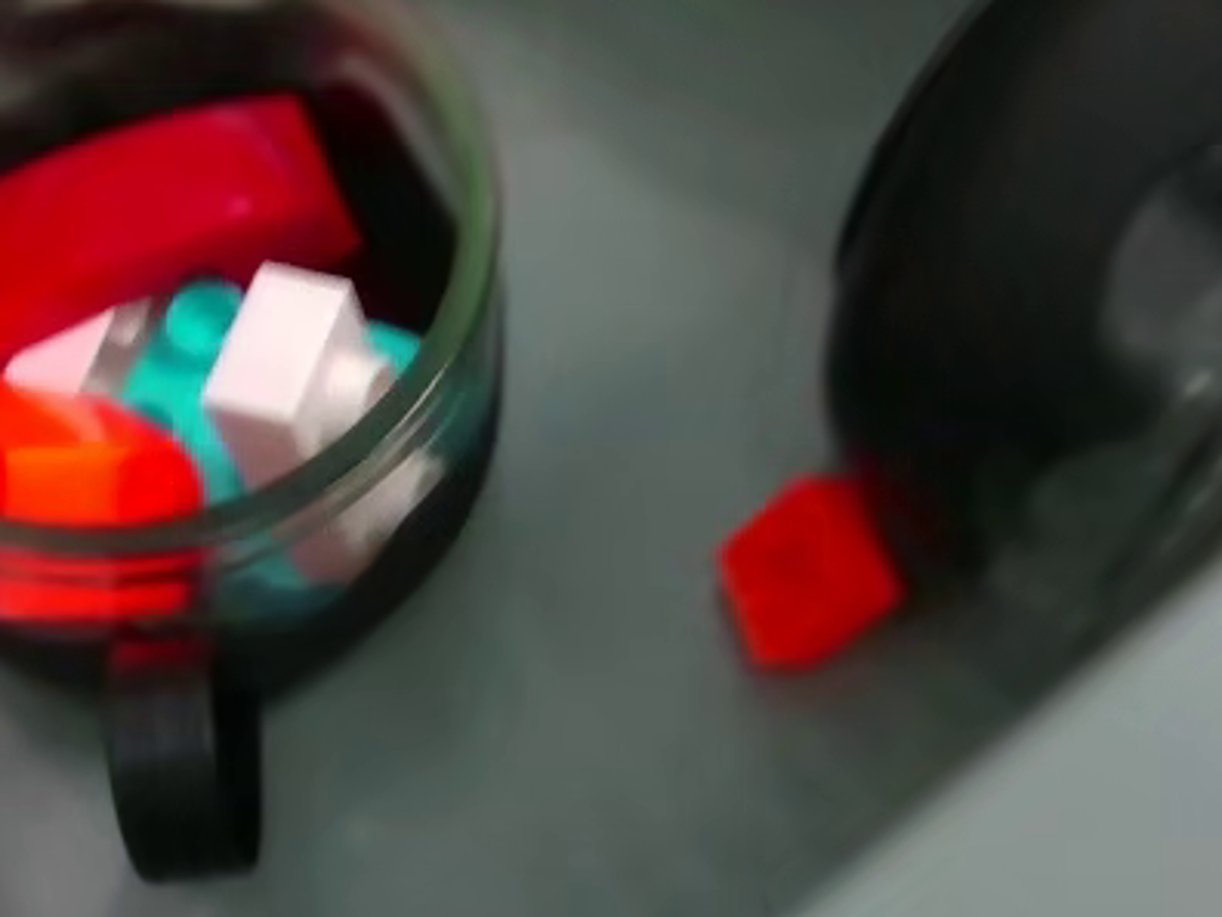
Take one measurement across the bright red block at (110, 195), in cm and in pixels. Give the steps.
True size ≈ 1.8 cm
Edges: (93, 139), (141, 299)
Size in pixels = √((141 − 93)² + (299 − 139)²) = 167 px
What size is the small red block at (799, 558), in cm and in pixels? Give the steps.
True size ≈ 1.9 cm
Edges: (773, 500), (840, 649)
Size in pixels = √((840 − 773)² + (649 − 500)²) = 163 px
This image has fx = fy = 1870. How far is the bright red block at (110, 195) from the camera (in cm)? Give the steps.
Depth = focal length × true size ÷ size in pixels = 1870 × 1.8 ÷ 167 = 20.2 cm
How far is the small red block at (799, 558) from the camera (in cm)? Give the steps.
Depth = focal length × true size ÷ size in pixels = 1870 × 1.9 ÷ 163 = 21.8 cm
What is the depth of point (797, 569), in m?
0.213
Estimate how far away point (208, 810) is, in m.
0.179
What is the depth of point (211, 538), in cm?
17.1
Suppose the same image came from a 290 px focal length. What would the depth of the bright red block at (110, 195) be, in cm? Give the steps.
Depth = focal length × true size ÷ size in pixels = 290 × 1.8 ÷ 167 = 3.1 cm
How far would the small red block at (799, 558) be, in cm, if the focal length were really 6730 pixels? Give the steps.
Depth = focal length × true size ÷ size in pixels = 6730 × 1.9 ÷ 163 = 78.4 cm
